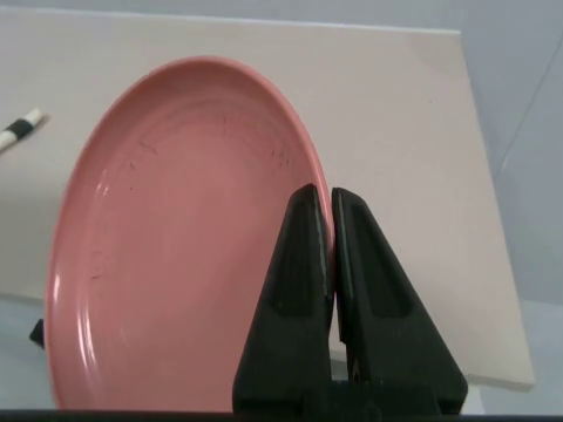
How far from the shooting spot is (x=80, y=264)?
207 mm

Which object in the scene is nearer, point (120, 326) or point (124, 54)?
point (120, 326)

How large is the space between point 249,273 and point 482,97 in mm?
739

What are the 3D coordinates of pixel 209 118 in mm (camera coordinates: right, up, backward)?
(-33, 42, -175)

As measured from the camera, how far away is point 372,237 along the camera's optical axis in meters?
0.10

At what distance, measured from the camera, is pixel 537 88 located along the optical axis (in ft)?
2.26

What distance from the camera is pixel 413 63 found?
2.000 feet

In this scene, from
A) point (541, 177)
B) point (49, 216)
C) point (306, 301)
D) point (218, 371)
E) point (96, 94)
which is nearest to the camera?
point (306, 301)

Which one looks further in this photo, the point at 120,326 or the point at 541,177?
the point at 541,177

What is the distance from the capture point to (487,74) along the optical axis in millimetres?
692

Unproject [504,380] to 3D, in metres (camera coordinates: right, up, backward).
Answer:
(0.179, -0.136, -0.300)

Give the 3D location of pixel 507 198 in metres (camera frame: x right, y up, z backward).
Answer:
(0.538, 0.030, -0.891)

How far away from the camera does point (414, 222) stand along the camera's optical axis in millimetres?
416

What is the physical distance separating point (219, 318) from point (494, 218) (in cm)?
36.3

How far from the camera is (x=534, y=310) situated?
1.16m

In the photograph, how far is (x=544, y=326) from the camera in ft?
3.69

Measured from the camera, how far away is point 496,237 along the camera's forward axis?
395 mm

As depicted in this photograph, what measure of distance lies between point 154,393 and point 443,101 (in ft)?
1.77

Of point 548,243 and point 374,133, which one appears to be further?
point 548,243

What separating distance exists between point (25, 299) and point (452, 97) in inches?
22.91

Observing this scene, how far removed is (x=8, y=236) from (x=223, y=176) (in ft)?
1.14

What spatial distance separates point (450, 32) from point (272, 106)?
64.8 cm

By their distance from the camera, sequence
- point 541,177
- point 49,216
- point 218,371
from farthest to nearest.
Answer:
point 541,177 → point 49,216 → point 218,371
